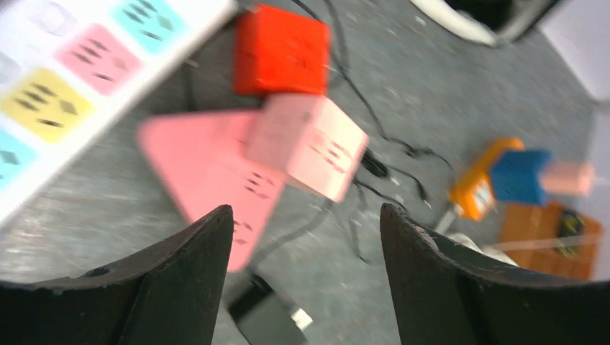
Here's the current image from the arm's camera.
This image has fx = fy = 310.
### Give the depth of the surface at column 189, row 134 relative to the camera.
It's 21.3 cm away.

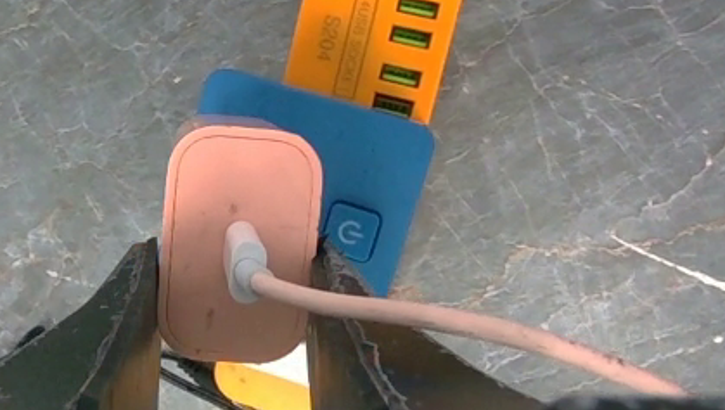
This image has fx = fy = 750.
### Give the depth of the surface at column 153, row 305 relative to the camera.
It's 11.6 cm away.

